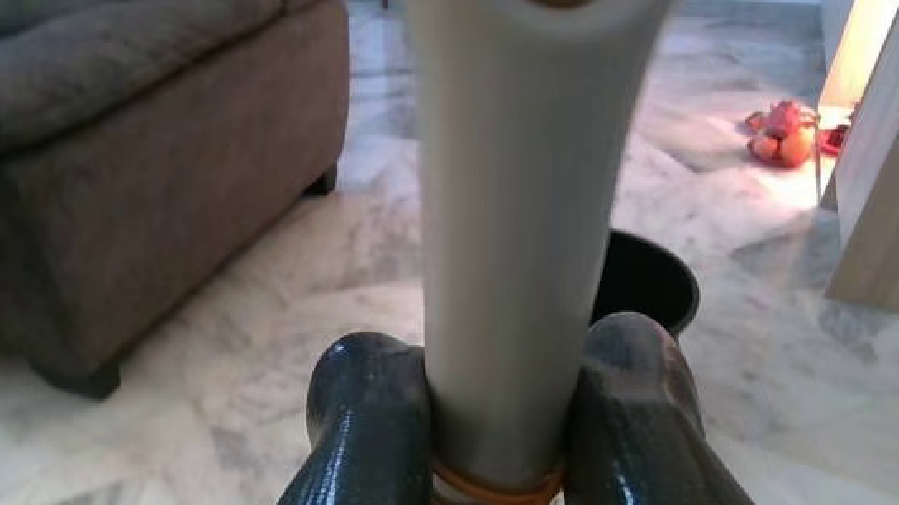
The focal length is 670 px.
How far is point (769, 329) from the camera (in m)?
1.236
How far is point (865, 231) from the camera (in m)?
1.203
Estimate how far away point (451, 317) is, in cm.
7.8
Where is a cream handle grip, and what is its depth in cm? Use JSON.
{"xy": [527, 93], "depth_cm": 7.0}
